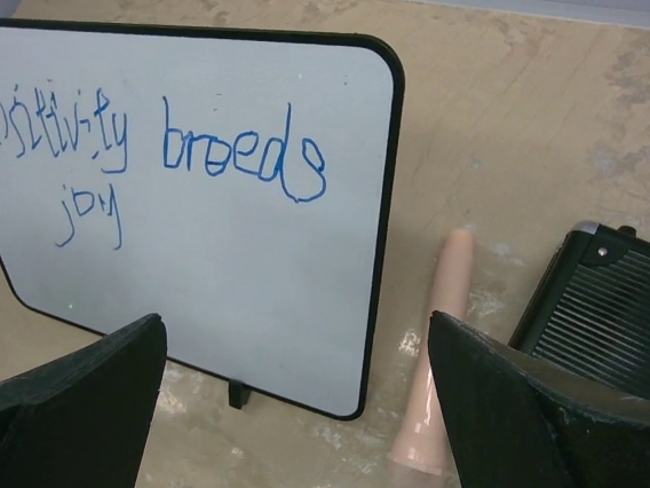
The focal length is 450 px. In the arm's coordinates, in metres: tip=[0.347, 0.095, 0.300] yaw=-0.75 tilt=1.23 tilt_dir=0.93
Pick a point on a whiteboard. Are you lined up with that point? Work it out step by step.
Whiteboard: at (195, 175)
Going straight down, the gripper lands at: (387, 388)
Error right in the image: about -0.108 m
Error up in the image: about 0.135 m
Image right, in the arm's axes = (cos(yaw), sin(yaw)) = (cos(-0.75), sin(-0.75)) = (0.732, -0.682)
Image up, in the arm's axes = (-sin(yaw), cos(yaw)) = (0.682, 0.732)
Move = error right * image right + error up * image up = -0.108 * (0.732, -0.682) + 0.135 * (0.682, 0.732) = (0.013, 0.172) m
New position = tip + move = (0.347, 0.095) + (0.013, 0.172) = (0.360, 0.267) m
Distance to move = sqrt(0.013^2 + 0.172^2) = 0.172 m
Lined up (within 0.02 m)? 0.172 >= 0.02, so no
